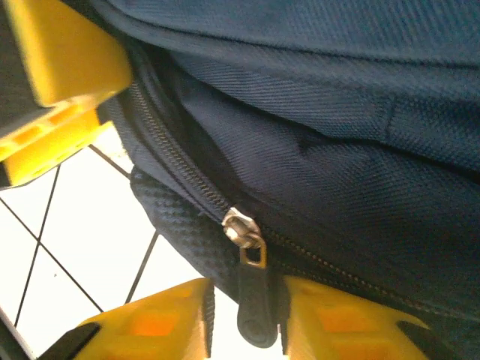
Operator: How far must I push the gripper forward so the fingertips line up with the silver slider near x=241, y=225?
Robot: About 5 millimeters
